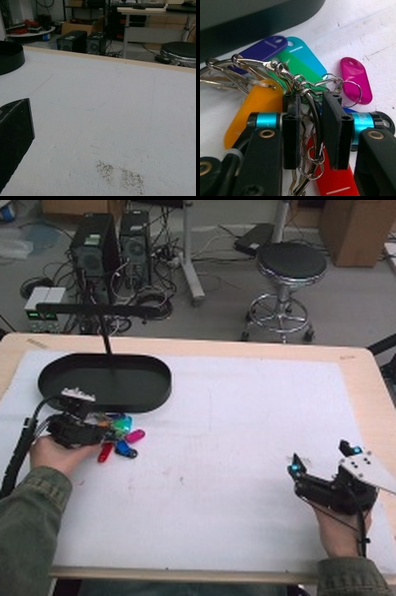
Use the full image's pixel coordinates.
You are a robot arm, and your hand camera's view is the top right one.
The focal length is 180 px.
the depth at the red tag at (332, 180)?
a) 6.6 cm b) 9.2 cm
b
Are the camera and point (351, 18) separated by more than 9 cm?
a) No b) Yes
b
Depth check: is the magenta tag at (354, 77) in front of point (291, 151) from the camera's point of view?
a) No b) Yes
a
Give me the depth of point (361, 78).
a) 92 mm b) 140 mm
b
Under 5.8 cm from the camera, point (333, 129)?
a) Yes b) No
b
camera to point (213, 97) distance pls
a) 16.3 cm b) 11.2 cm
b
